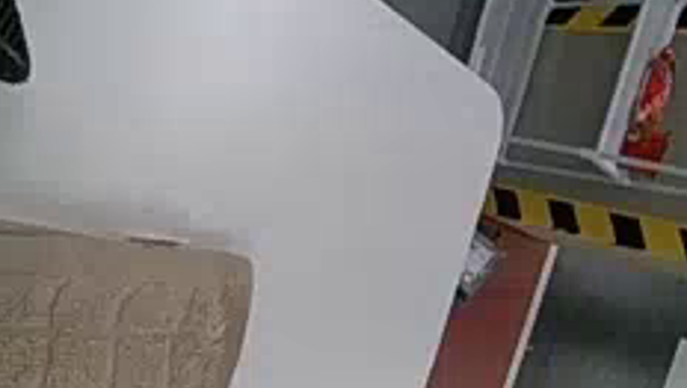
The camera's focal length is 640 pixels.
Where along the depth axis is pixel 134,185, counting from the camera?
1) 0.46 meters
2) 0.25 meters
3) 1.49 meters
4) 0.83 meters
2
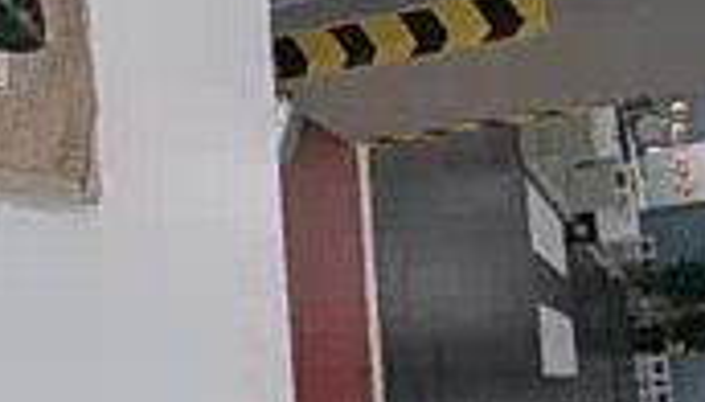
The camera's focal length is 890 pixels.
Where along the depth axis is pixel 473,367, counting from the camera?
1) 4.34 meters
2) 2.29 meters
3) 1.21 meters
1
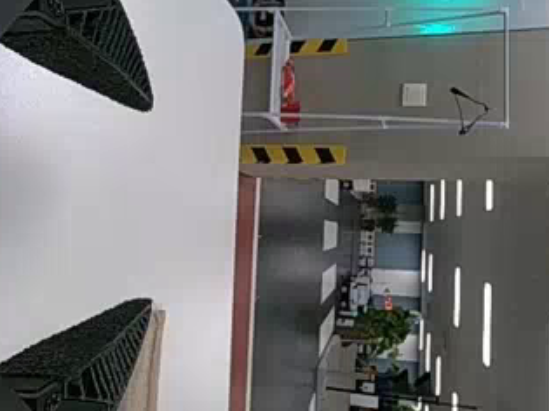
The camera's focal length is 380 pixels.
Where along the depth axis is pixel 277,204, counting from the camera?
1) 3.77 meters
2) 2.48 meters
1
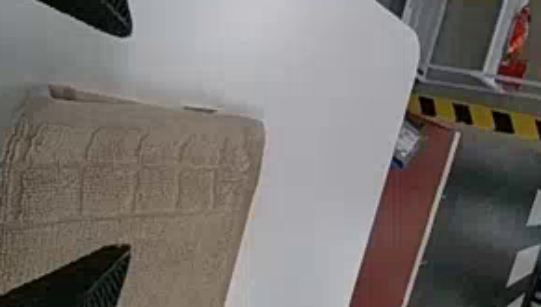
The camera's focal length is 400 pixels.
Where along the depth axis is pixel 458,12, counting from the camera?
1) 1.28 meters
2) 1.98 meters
2
